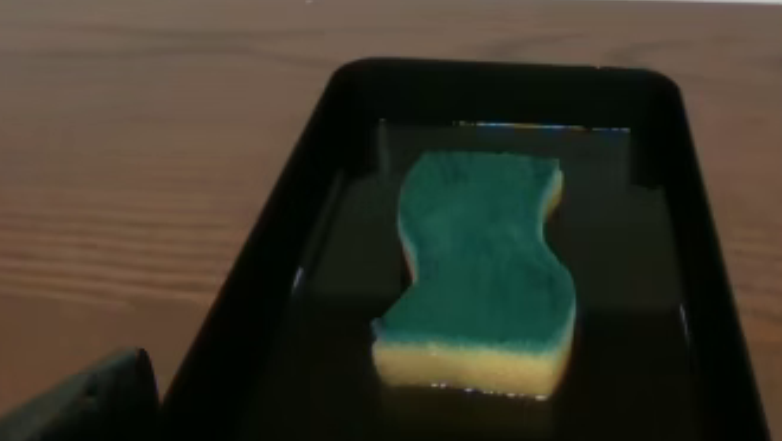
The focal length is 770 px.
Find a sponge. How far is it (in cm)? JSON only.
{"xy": [472, 333], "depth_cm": 27.6}
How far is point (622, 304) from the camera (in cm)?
32.7
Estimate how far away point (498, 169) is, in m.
0.354
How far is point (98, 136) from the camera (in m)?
0.440
